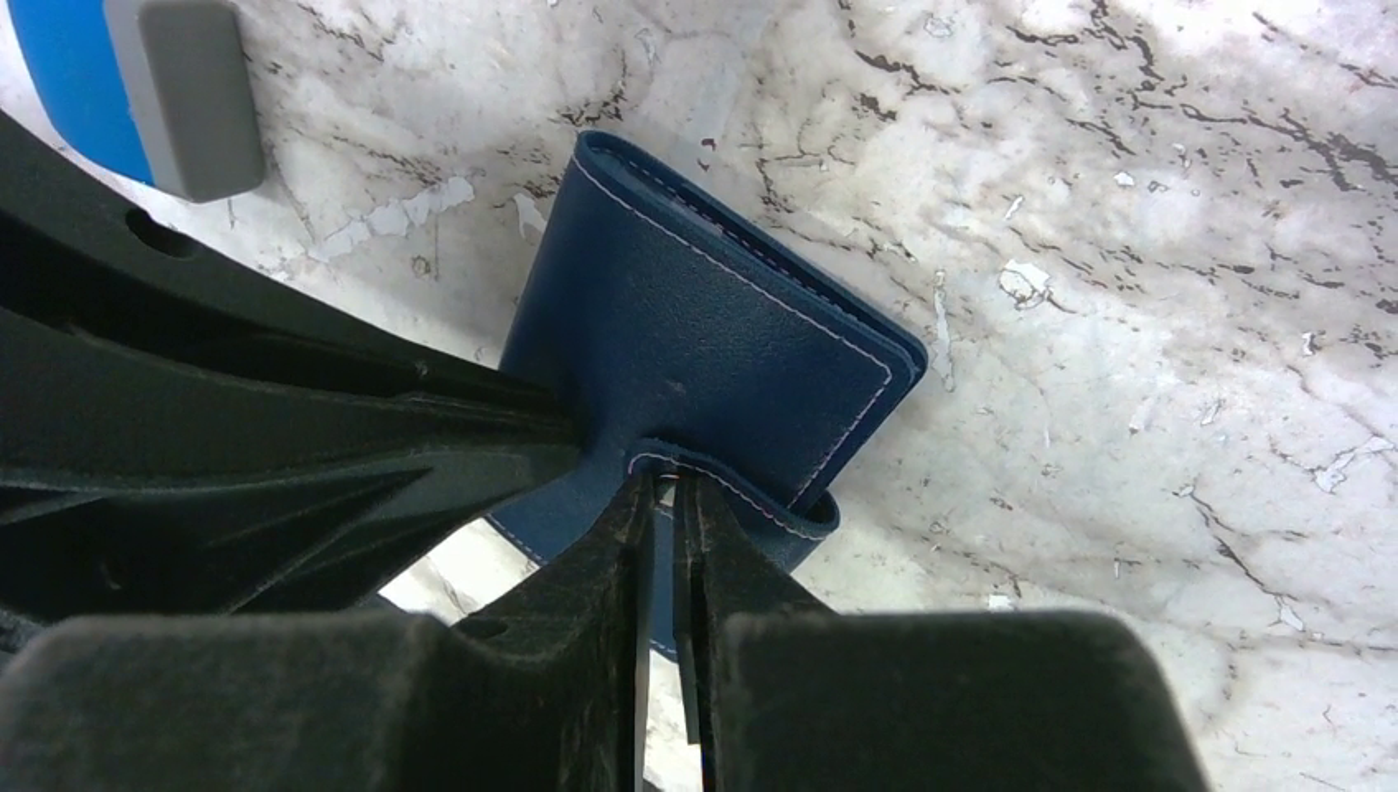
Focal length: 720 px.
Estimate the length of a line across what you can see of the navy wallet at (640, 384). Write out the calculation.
Actual size: about 7.4 cm
Opposite edges: (518, 315), (826, 490)
Apparent size = sqrt((826 - 518)^2 + (490 - 315)^2) = 354 px
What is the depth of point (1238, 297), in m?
0.109
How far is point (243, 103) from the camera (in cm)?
16.9
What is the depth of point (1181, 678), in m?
0.145
